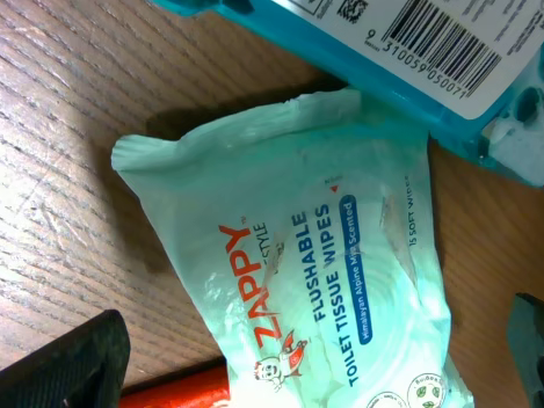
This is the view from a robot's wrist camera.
Range to the blue mouthwash bottle @ [521, 67]?
Answer: About 7.9 centimetres
what's the in-plane offset to the blue mouthwash bottle @ [521, 67] from the tool tip's line
Answer: Right 4.5 centimetres, up 6.3 centimetres
Sideways move to line up with the pale green soft packet @ [285, 201], please.
Answer: Left 0.5 centimetres
how far ahead of the gripper tips is the pale green soft packet @ [285, 201] along its axis
Answer: About 0.8 centimetres
Estimate the vertical offset, in the gripper frame, from the end-effector axis to the pale green soft packet @ [285, 201].
Answer: Up 3.4 centimetres
